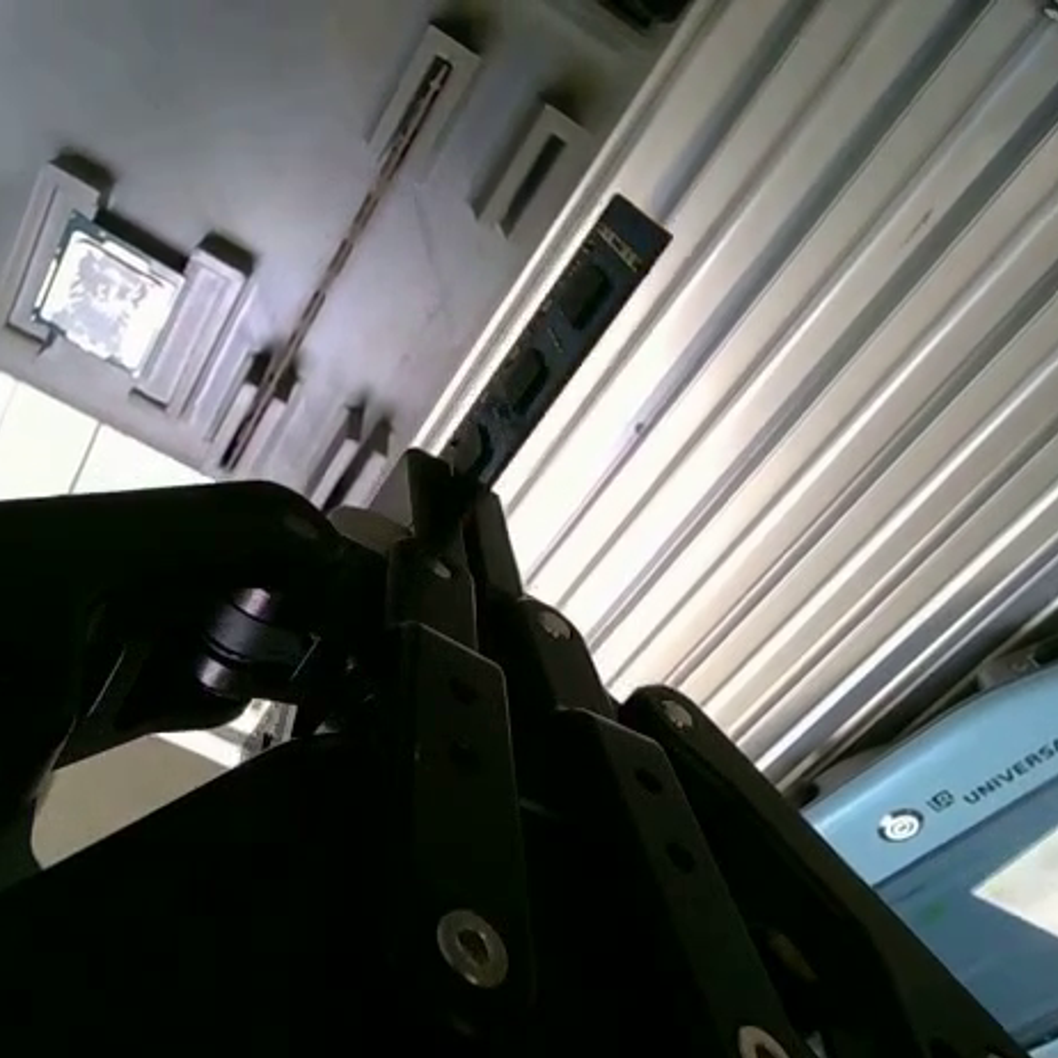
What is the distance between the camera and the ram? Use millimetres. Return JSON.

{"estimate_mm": 137}

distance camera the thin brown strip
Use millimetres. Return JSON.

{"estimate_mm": 277}

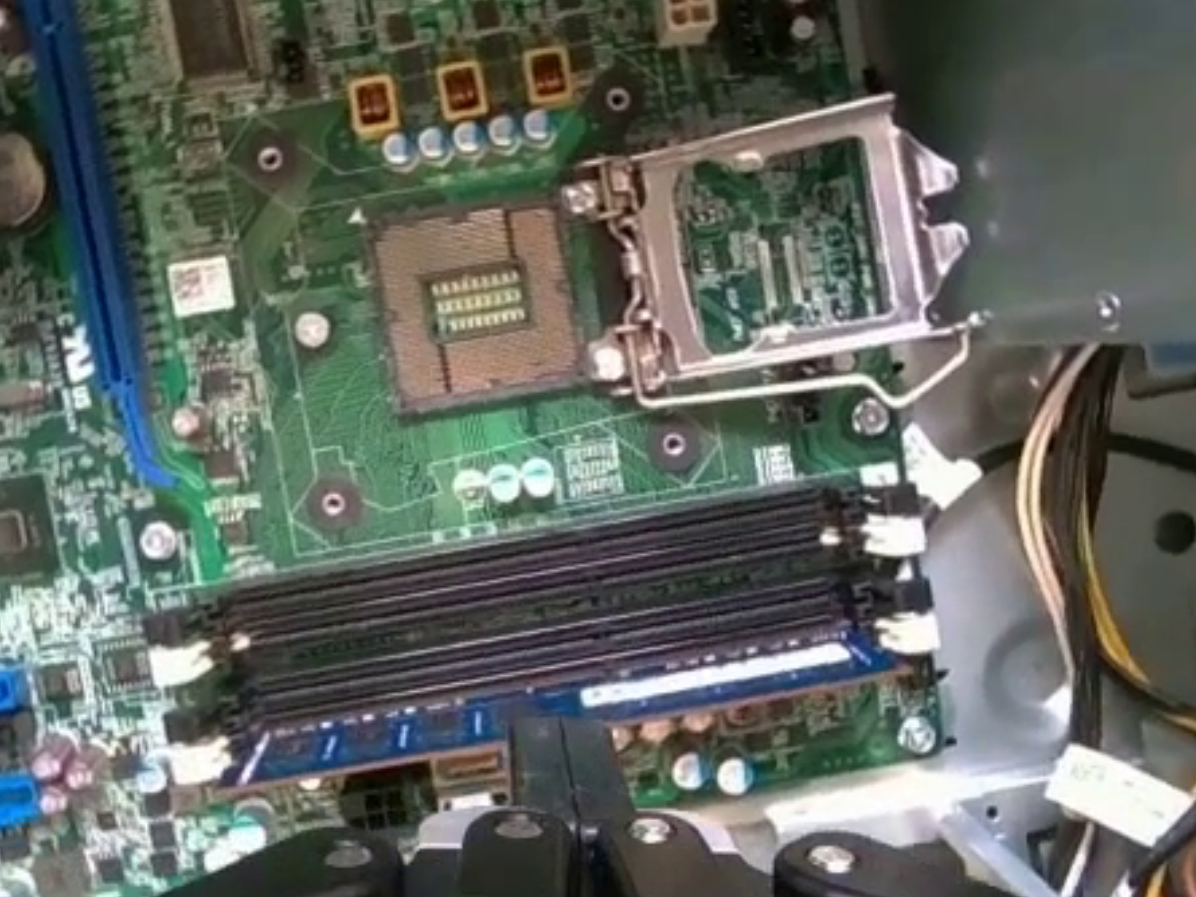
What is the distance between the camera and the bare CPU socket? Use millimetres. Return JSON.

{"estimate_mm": 229}

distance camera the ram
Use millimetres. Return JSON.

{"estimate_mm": 205}

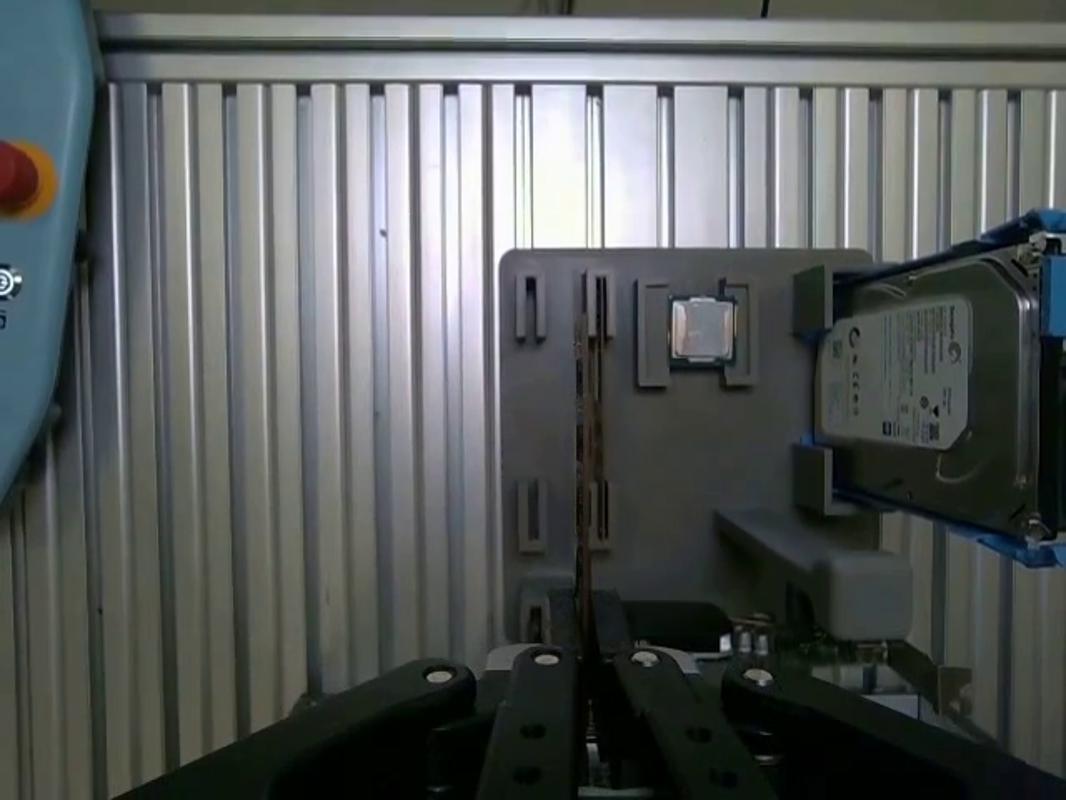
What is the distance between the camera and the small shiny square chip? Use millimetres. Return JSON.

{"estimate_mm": 345}

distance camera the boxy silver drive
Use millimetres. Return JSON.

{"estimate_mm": 272}

